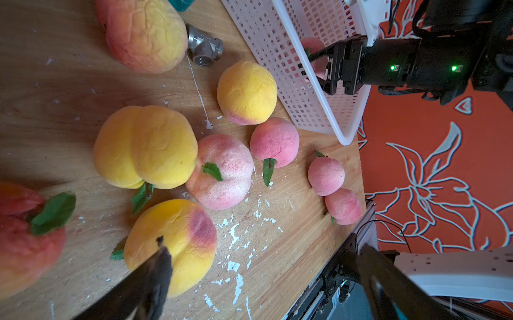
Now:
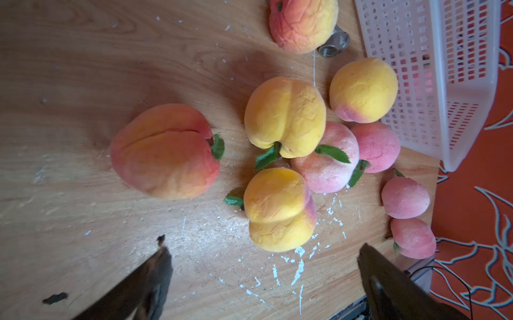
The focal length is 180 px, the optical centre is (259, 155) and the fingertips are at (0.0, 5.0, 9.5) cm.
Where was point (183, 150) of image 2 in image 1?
out of view
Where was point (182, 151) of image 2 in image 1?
out of view
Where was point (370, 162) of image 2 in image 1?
[275, 158]
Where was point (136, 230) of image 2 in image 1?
out of view
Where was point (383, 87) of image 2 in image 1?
[256, 88]
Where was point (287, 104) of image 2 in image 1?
[130, 140]
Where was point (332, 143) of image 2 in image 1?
[214, 159]
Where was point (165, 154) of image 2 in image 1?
out of view
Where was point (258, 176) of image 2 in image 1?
[139, 220]
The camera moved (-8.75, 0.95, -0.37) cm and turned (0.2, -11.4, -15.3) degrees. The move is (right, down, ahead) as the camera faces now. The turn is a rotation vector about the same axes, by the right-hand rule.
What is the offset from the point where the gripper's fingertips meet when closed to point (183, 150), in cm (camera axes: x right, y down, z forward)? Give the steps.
Match in image 1: out of view, so can't triangulate
Estimated depth ≈ 11.8 cm
Right of the camera = (x - centre x) × depth / focal length = (183 - 259) × 11.8 / 180 = -5.0 cm
Down from the camera = (y - centre y) × depth / focal length = (150 - 155) × 11.8 / 180 = -0.3 cm
Offset = (right, down, depth) - fingertips = (-5.0, -0.3, 11.8) - (0.0, 5.0, 9.5) = (-5.0, -5.3, 2.3) cm
Between the fingers? no
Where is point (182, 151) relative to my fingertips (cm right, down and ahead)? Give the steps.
Match in image 1: out of view, so can't triangulate
Estimated depth ≈ 11.8 cm
Right of the camera = (x - centre x) × depth / focal length = (182 - 259) × 11.8 / 180 = -5.0 cm
Down from the camera = (y - centre y) × depth / focal length = (151 - 155) × 11.8 / 180 = -0.3 cm
Offset = (right, down, depth) - fingertips = (-5.0, -0.3, 11.8) - (0.0, 5.0, 9.5) = (-5.0, -5.3, 2.3) cm
Between the fingers? no
